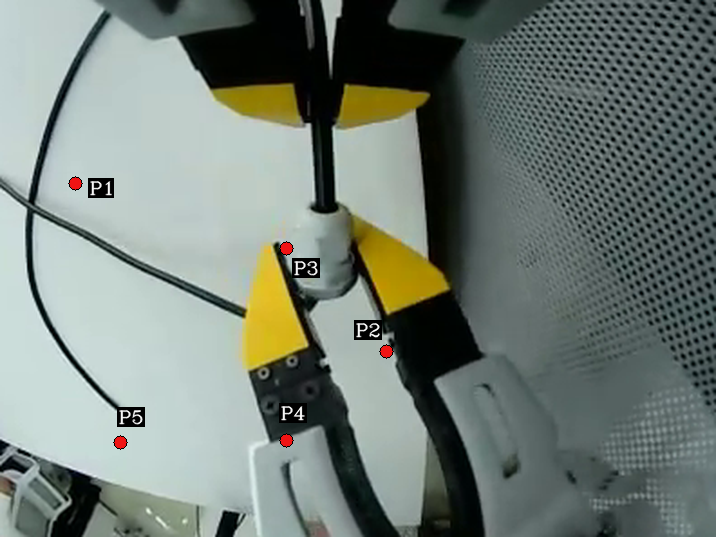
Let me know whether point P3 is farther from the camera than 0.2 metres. no
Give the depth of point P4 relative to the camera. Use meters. 0.094
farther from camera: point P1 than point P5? no
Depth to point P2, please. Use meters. 0.291
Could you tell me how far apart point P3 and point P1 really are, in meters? 0.231
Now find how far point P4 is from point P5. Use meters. 0.517
